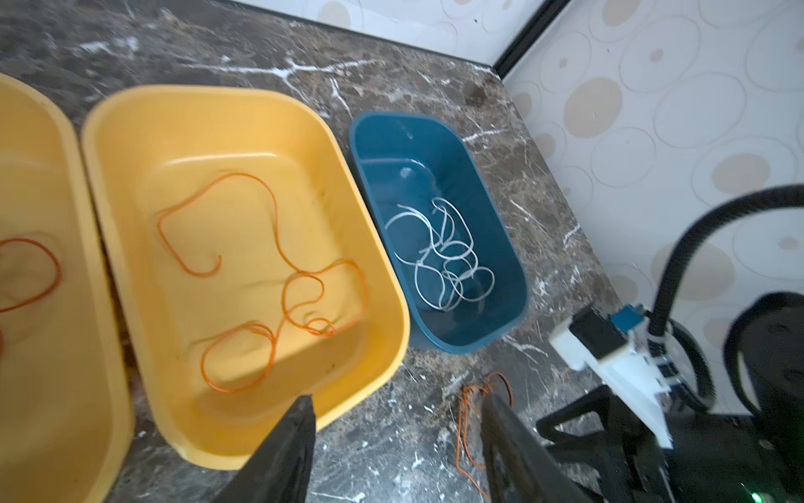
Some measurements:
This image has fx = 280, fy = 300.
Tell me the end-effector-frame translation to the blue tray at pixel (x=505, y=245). right: 12.8 centimeters, down: 5.3 centimeters and forward: 23.2 centimeters
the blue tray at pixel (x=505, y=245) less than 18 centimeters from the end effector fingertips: no
